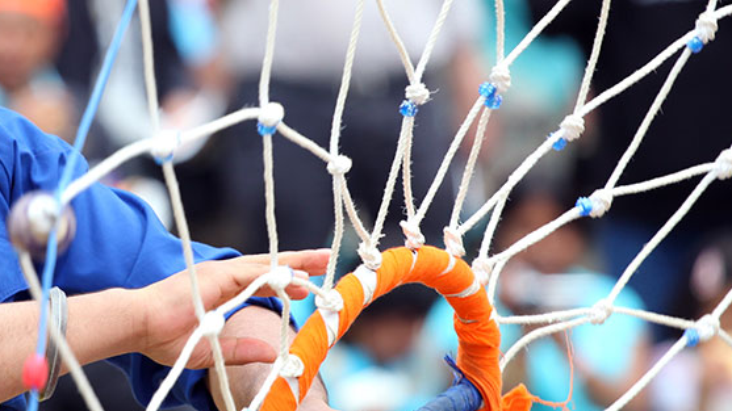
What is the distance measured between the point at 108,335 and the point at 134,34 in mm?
6949

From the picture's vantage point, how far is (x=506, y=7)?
12465mm

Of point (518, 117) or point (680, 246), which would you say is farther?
point (518, 117)

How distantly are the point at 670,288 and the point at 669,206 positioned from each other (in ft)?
0.84

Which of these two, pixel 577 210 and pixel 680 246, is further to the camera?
pixel 680 246

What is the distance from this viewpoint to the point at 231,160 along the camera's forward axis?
10.9 meters

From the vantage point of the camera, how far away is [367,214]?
34.5 feet

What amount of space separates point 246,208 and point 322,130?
0.38m

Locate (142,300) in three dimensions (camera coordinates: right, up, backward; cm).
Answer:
(-24, -10, -391)

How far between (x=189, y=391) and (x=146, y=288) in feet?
2.35

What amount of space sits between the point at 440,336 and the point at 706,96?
5.18 feet

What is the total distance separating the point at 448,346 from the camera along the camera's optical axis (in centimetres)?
932

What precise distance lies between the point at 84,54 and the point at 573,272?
1.73 m

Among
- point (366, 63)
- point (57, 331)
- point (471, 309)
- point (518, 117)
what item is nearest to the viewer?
point (57, 331)

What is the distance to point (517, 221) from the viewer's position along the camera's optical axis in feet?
38.1

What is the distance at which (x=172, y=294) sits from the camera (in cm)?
393

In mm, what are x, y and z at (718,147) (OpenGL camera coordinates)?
(1032, 170, -10882)

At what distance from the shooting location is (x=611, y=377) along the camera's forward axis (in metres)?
9.77

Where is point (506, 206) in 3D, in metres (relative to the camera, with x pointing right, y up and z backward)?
(0.45, 0.00, -11.79)

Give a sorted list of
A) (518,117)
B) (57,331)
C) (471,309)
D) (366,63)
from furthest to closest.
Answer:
(518,117) > (366,63) > (471,309) > (57,331)

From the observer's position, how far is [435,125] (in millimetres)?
10943

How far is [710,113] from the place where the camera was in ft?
35.9

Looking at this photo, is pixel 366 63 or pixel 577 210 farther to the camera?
pixel 366 63
